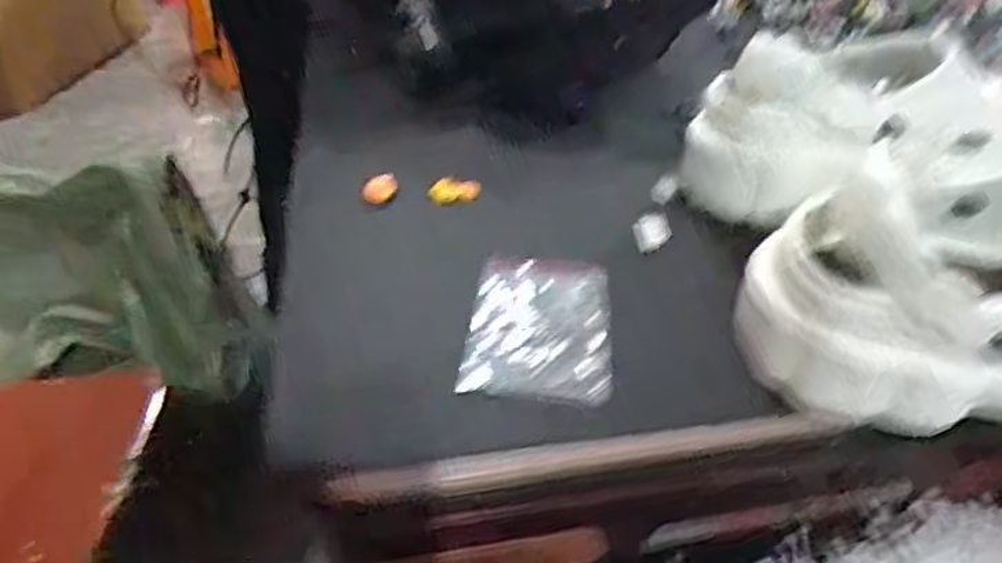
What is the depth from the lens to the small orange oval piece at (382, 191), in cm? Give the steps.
Opposite edges: (361, 189), (398, 189)
Real size across the view ≈ 2.6 cm
Apparent size = 398 - 361 = 37 px
Focal length ≈ 770 px
Distance = focal length × real size / apparent size = 770 × 2.6 / 37 = 54.1 cm
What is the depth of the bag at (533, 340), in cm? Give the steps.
Opposite edges: (454, 383), (613, 383)
Real size across the view ≈ 8.9 cm
Apparent size = 613 - 454 = 159 px
Distance = focal length × real size / apparent size = 770 × 8.9 / 159 = 43.1 cm
